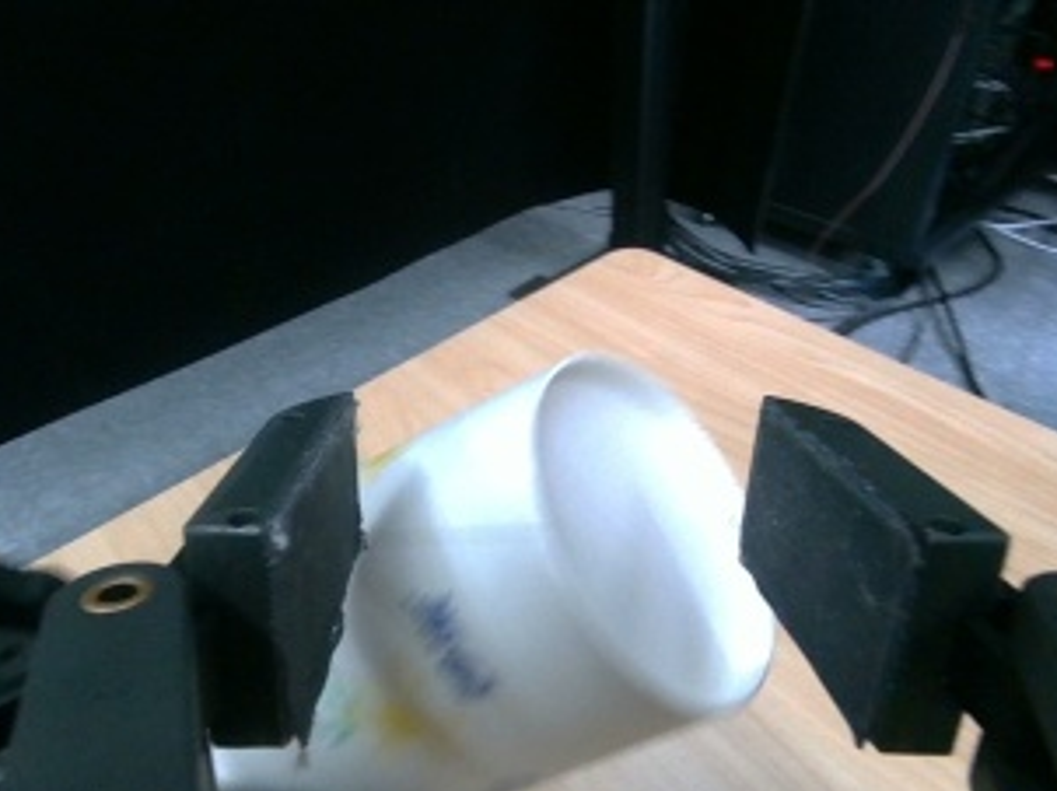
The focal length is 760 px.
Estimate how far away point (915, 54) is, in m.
1.193
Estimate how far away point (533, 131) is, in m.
1.433
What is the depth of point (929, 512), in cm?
7.0
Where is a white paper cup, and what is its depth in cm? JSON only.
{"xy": [558, 621], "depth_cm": 10.8}
